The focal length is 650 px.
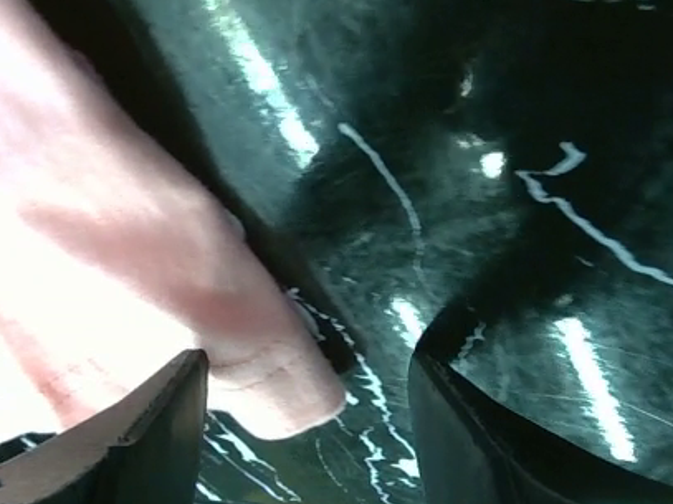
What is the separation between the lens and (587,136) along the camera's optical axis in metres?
0.098

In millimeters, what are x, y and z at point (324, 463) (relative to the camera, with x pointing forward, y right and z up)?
(201, -4, -67)

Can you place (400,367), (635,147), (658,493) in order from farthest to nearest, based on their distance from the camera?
(400,367)
(635,147)
(658,493)

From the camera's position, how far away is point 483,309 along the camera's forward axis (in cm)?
13.0

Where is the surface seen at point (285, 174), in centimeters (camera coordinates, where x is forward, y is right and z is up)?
(12.7, -1.0, 1.5)

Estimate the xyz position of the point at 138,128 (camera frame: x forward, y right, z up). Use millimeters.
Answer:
(132, -40, 25)

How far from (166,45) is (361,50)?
38mm

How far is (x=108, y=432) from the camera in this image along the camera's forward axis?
0.094 m

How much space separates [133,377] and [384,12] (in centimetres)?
12.7

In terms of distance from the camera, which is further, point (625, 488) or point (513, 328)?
point (513, 328)

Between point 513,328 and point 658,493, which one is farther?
point 513,328

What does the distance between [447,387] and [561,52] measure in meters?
0.059

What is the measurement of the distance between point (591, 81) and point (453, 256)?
4.2 centimetres

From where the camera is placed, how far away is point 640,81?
0.294 ft

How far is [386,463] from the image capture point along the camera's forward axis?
0.186 m

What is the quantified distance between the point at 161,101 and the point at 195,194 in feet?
0.065

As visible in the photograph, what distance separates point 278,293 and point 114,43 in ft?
0.204

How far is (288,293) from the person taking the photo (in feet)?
0.497

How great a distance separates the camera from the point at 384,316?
5.63 inches

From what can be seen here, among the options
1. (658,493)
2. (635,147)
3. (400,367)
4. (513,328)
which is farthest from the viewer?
(400,367)

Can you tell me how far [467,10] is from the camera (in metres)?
0.093

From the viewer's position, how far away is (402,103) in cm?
10.6
